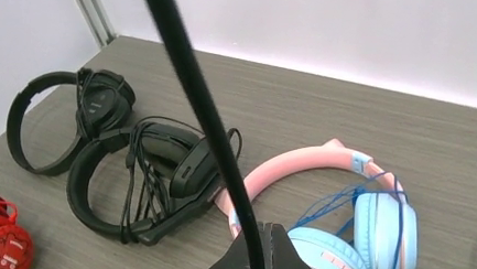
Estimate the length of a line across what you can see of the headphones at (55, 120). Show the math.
True size: about 17.7 cm
Edges: (12, 155), (114, 73)
Apparent size = sqrt((114 - 12)^2 + (155 - 73)^2) = 131 px
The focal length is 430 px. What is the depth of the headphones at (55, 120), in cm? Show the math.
Depth = focal length * true size / apparent size = 430 * 17.7 / 131 = 58.1 cm
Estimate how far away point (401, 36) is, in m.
0.548
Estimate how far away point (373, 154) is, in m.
0.524
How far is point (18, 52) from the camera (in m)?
0.690
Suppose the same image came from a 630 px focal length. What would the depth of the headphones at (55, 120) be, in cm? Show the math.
Depth = focal length * true size / apparent size = 630 * 17.7 / 131 = 85.1 cm
